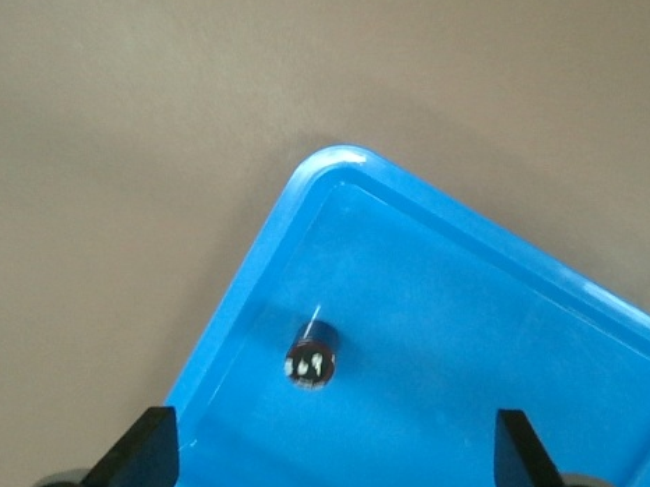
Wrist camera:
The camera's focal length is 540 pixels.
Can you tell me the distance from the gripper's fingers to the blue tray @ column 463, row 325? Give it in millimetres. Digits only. 214
